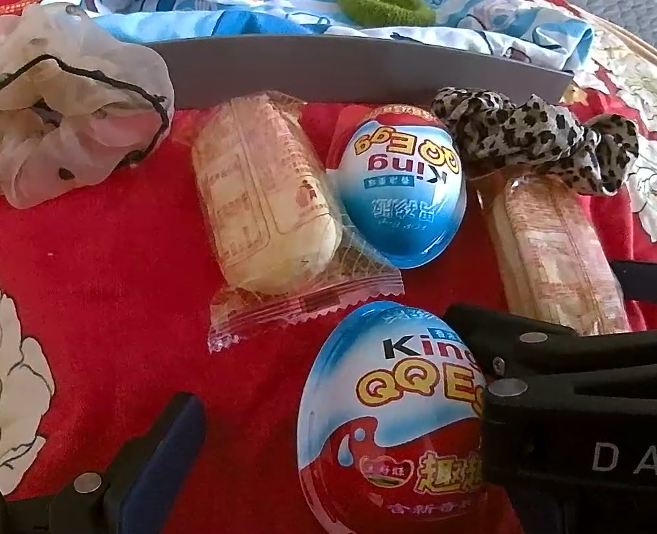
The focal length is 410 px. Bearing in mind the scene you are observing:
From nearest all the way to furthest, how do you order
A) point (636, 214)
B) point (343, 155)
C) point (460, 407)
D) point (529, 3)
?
point (460, 407) → point (343, 155) → point (636, 214) → point (529, 3)

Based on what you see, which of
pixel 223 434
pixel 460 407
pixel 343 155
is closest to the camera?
pixel 460 407

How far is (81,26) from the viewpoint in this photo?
0.098 metres

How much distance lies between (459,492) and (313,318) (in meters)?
0.065

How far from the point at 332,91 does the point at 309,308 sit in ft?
0.385

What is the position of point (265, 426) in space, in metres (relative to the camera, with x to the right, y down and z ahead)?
(-0.017, 0.043, 0.104)

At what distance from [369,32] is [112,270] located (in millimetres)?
152

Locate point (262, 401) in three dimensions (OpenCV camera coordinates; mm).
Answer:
(-18, 37, 107)

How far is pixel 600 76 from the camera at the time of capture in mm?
263

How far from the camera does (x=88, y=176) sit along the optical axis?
138 millimetres

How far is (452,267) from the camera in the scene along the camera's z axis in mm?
141

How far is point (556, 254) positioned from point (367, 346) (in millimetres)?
81

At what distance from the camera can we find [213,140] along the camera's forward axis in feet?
0.449

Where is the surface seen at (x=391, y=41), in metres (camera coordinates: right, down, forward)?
(0.027, -0.103, 0.163)

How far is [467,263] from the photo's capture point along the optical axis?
0.468 ft

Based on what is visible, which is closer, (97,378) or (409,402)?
(409,402)

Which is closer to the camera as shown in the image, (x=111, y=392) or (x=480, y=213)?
(x=111, y=392)

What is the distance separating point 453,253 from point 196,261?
0.090 meters

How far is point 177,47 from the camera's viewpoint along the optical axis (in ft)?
0.487

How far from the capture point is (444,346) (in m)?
0.088

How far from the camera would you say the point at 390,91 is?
0.187 meters

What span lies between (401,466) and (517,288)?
0.081 meters

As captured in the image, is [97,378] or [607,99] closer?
[97,378]
